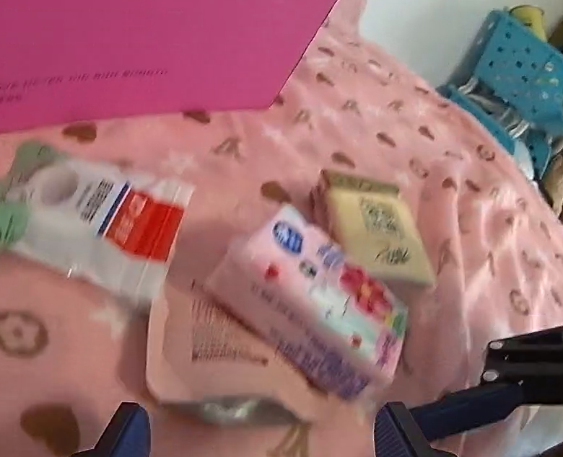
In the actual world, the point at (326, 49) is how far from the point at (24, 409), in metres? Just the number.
0.446

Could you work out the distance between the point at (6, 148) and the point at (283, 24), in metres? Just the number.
0.169

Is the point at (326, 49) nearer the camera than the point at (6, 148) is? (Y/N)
N

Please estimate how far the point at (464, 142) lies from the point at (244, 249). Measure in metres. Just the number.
0.371

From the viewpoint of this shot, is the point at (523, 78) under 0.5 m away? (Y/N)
N

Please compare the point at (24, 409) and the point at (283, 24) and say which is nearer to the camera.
point at (24, 409)

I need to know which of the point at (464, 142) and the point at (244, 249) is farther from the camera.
point at (464, 142)

